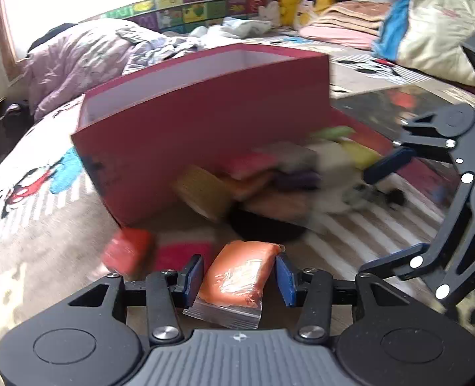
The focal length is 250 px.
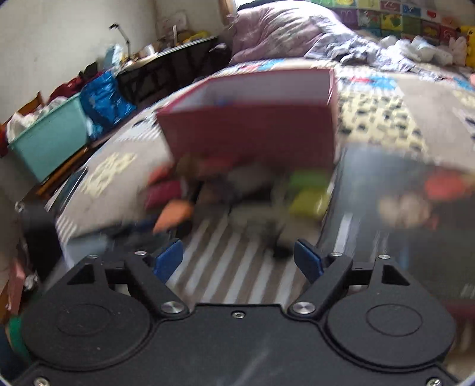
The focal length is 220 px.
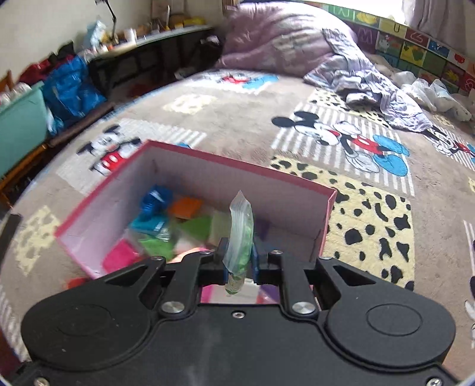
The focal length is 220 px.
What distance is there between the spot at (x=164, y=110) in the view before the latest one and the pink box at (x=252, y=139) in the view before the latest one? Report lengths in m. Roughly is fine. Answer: 0.17 m
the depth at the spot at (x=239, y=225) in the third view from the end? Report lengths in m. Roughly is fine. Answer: 0.21 m
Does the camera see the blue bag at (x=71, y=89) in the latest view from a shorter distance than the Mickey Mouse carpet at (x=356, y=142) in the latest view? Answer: No
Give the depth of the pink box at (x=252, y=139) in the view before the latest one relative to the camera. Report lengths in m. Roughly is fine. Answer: 0.29 m
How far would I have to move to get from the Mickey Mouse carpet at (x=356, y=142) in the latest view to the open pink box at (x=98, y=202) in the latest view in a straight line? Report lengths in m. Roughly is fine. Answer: 0.56 m
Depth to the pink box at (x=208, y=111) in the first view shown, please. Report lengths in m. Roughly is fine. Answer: 0.20 m
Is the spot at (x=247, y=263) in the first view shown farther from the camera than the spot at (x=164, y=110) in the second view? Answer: No
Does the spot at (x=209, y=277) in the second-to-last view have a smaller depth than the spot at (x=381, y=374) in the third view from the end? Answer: No
